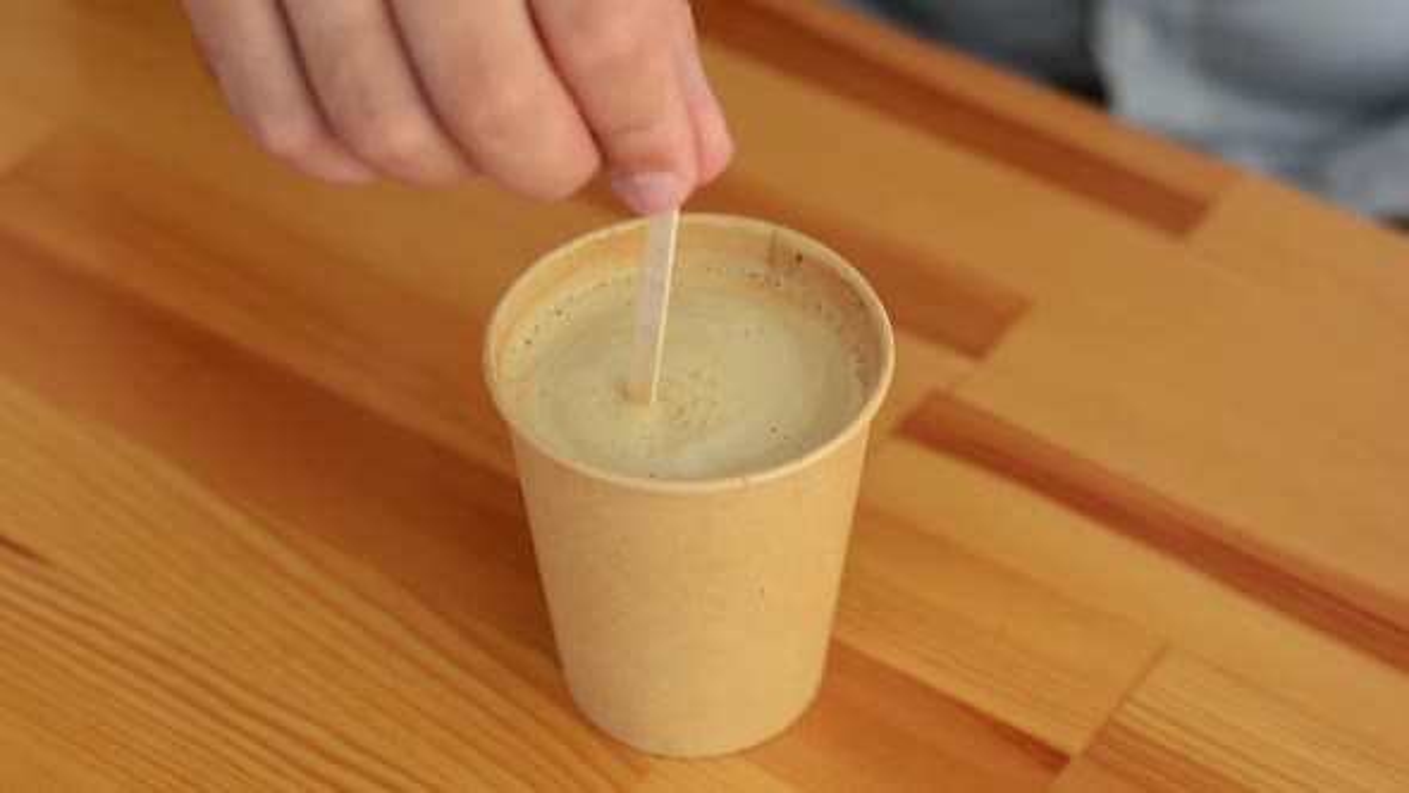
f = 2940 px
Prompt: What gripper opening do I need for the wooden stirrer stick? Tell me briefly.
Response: 0.006m wide.

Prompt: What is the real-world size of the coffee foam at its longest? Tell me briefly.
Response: I'd say 0.075m.

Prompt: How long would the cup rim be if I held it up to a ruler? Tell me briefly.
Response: Probably 0.082m.

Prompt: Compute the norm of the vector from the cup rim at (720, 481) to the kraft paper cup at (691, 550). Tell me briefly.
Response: ~0.021m

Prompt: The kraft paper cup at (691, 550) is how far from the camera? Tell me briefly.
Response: Around 0.560m.

